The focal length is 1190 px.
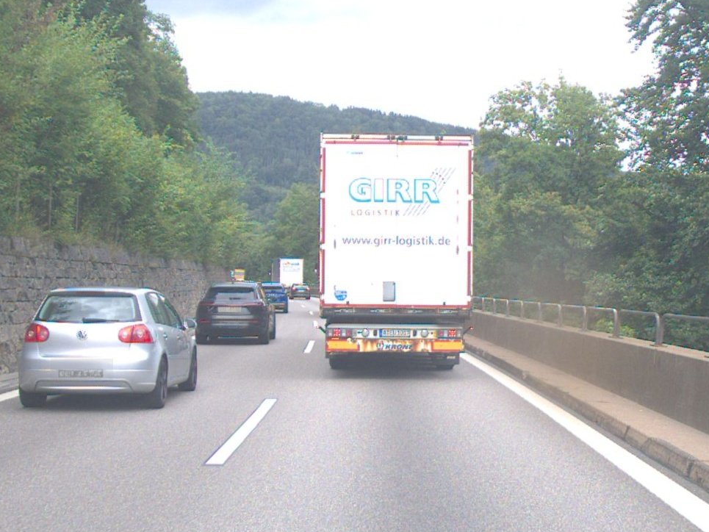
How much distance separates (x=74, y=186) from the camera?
2856 cm

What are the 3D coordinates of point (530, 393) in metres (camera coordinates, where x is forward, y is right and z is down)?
(17.46, 2.61, 1.80)

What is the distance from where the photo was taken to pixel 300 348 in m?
30.0

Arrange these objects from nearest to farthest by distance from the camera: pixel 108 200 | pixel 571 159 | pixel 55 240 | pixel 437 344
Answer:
pixel 437 344 → pixel 55 240 → pixel 108 200 → pixel 571 159

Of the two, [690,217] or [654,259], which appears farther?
[654,259]

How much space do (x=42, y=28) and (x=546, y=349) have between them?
1059cm

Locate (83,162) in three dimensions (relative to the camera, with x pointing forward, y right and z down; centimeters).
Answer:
(2669, -597, -217)

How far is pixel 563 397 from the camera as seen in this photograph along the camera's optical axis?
16.6 meters

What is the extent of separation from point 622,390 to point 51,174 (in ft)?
46.3

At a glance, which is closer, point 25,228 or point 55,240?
point 25,228

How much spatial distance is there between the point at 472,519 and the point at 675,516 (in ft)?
4.52

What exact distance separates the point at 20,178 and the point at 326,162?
7.11 meters

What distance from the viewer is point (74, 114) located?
24.7m

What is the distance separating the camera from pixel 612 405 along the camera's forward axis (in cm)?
1394

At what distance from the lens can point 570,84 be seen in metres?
60.4

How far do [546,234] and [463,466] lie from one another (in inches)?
1909

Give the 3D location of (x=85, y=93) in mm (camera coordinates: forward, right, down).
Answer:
(23424, -5197, -3183)

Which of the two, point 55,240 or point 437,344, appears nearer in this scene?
point 437,344

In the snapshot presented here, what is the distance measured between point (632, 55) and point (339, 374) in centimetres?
2159

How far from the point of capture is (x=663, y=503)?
8.42 metres

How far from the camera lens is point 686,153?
123 feet

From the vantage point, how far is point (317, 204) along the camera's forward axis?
19.2 m

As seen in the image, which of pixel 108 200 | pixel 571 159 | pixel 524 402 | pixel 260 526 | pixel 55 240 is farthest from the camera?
pixel 571 159
